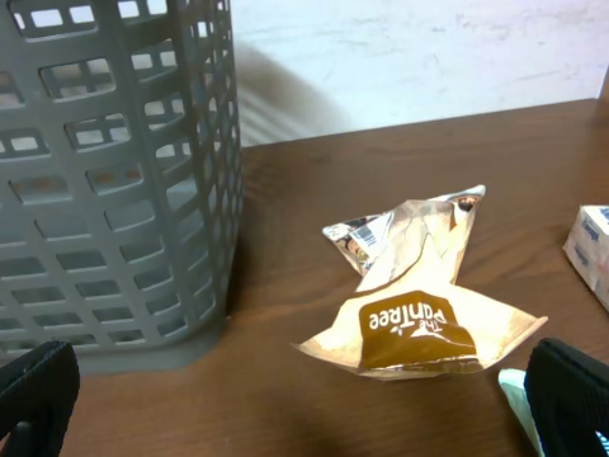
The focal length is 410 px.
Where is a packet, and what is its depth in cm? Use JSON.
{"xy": [418, 328], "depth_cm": 24.7}
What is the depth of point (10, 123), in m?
0.159
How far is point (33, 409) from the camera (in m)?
0.078
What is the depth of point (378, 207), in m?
0.450
